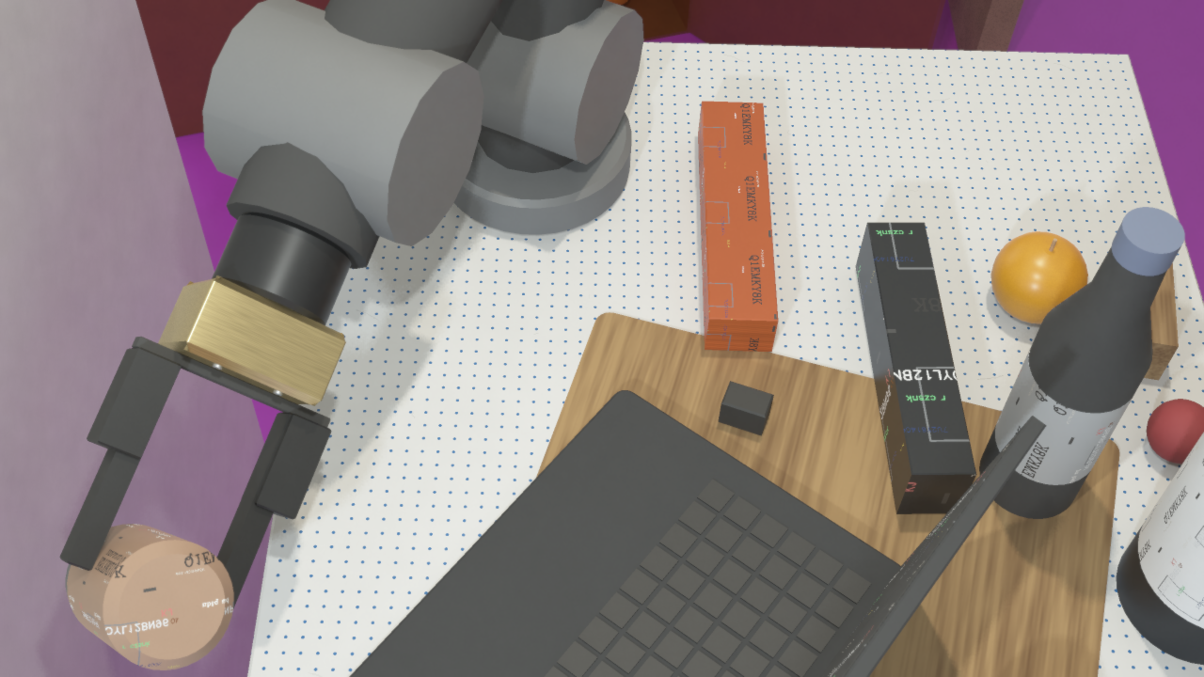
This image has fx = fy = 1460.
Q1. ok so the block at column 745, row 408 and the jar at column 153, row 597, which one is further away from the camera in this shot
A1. block

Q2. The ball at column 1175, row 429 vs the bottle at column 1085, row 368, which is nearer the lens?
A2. bottle

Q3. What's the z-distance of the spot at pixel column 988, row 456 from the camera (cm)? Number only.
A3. 88.0

